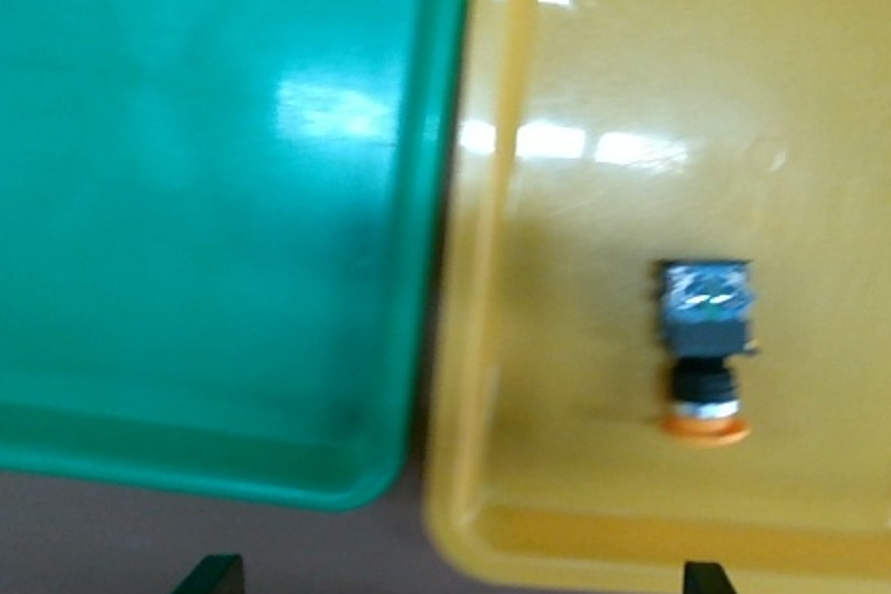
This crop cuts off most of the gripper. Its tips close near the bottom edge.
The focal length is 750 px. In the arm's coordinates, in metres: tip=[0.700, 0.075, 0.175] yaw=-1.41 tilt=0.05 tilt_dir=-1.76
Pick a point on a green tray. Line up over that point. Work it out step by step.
Green tray: at (178, 53)
Going straight down, the gripper lands at: (472, 403)
Gap right in the image: about -0.119 m
Gap up in the image: about 0.145 m
Image right, in the arm's axes = (cos(yaw), sin(yaw)) = (cos(-1.41), sin(-1.41)) = (0.160, -0.987)
Image up, in the arm's axes = (-sin(yaw), cos(yaw)) = (0.987, 0.160)
Move = gap right * image right + gap up * image up = -0.119 * (0.160, -0.987) + 0.145 * (0.987, 0.160) = (0.124, 0.141) m
Target = tip + move = (0.700, 0.075) + (0.124, 0.141) = (0.824, 0.216) m
Distance to move = sqrt(0.124^2 + 0.141^2) = 0.188 m
Lined up to begin with (within 0.02 m)? 0.188 >= 0.02, so no
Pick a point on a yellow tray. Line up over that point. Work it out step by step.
Yellow tray: at (830, 64)
Going straight down, the gripper lands at: (472, 403)
Gap right in the image: about 0.157 m
Gap up in the image: about 0.141 m
Image right, in the arm's axes = (cos(yaw), sin(yaw)) = (cos(-1.41), sin(-1.41)) = (0.160, -0.987)
Image up, in the arm's axes = (-sin(yaw), cos(yaw)) = (0.987, 0.160)
Move = gap right * image right + gap up * image up = 0.157 * (0.160, -0.987) + 0.141 * (0.987, 0.160) = (0.164, -0.132) m
Target = tip + move = (0.700, 0.075) + (0.164, -0.132) = (0.864, -0.057) m
Distance to move = sqrt(0.164^2 + (-0.132)^2) = 0.211 m
Lined up to begin with (within 0.02 m)? 0.211 >= 0.02, so no
